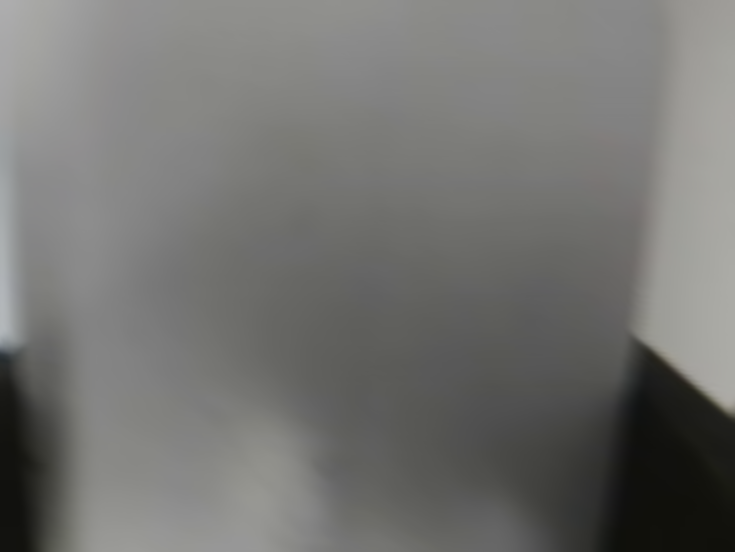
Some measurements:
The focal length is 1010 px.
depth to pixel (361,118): 9.3 centimetres
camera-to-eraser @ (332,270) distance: 9.8 centimetres
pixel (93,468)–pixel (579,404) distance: 5.1 centimetres
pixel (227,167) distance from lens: 9.4 centimetres
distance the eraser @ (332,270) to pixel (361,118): 1.5 centimetres
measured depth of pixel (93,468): 10.5 centimetres
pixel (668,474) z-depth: 9.6 centimetres
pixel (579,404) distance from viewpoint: 10.9 centimetres
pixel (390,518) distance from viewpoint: 10.9 centimetres
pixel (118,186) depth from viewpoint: 9.4 centimetres
